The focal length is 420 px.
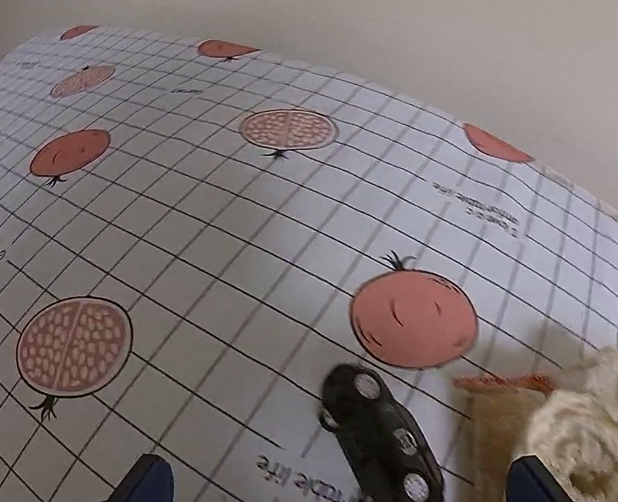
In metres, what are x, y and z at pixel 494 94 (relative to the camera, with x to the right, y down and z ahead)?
(0.170, -0.158, 0.350)

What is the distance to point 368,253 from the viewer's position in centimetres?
23.8

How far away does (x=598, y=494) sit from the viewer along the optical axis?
0.117m

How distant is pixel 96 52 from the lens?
0.431 meters

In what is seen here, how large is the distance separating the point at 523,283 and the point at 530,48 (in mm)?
228

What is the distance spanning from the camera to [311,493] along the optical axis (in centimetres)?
15.2

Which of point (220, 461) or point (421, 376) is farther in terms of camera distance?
point (421, 376)

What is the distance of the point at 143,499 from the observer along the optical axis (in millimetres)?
80

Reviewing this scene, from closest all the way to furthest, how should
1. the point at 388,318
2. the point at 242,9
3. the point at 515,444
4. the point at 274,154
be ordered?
the point at 515,444 < the point at 388,318 < the point at 274,154 < the point at 242,9

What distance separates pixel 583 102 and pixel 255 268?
324 millimetres

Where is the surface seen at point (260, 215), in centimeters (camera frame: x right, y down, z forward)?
(-3.0, -2.2, 25.2)

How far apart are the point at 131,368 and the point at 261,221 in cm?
11.3

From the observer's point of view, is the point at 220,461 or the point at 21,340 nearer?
the point at 220,461

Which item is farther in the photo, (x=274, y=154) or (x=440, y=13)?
(x=440, y=13)

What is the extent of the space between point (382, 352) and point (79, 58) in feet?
1.636

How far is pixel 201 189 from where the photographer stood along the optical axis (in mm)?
264

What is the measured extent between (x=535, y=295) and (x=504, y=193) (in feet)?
0.295

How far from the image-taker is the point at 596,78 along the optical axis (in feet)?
0.927

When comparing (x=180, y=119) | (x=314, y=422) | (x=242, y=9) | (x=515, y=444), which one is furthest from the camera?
(x=242, y=9)

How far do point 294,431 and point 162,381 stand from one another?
2.64 inches

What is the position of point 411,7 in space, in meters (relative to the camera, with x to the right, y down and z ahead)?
(0.090, -0.240, 0.341)

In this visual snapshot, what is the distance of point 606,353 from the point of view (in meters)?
0.159

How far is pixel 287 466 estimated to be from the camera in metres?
0.159
